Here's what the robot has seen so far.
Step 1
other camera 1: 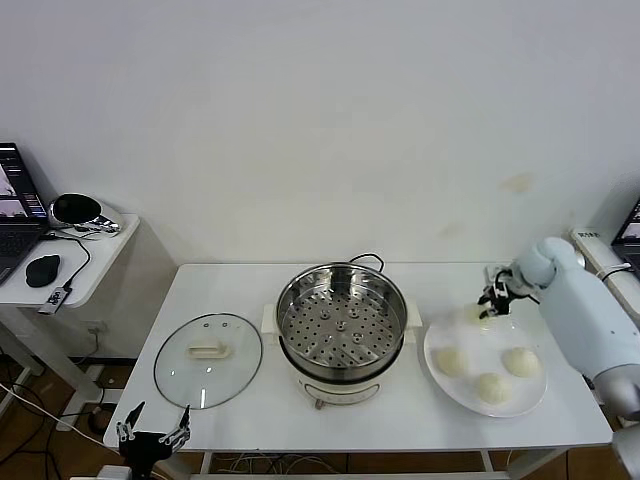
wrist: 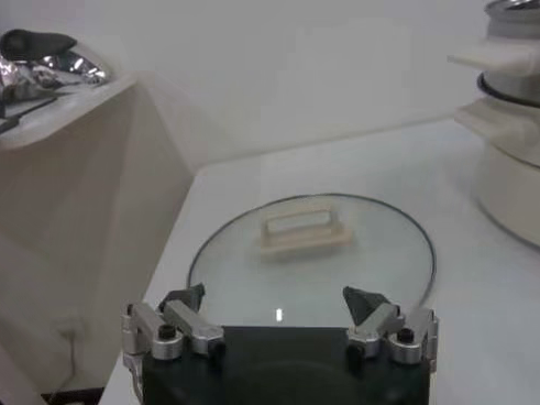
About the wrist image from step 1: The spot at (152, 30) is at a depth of 64.0 centimetres.
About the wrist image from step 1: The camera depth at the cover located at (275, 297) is 38.6 centimetres.
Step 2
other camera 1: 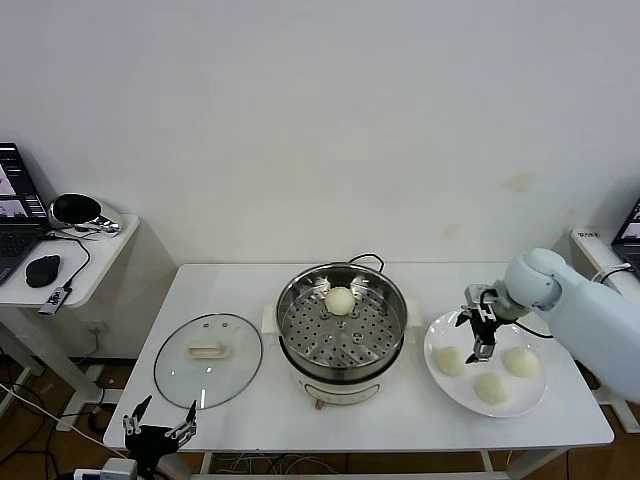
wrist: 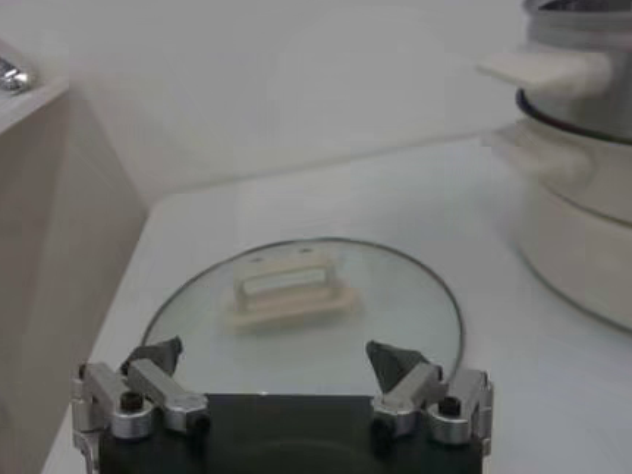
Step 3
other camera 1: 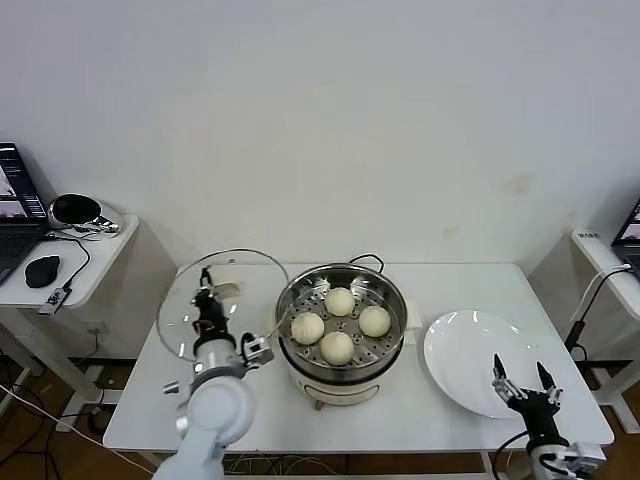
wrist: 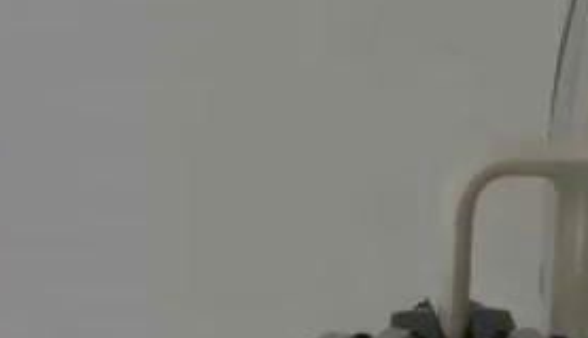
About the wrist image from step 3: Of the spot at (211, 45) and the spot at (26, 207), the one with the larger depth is the spot at (26, 207).
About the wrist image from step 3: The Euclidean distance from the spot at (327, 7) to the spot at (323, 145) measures 12.3 centimetres.
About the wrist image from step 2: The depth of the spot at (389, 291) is 45.8 centimetres.
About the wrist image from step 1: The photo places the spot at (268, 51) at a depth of 65.3 centimetres.
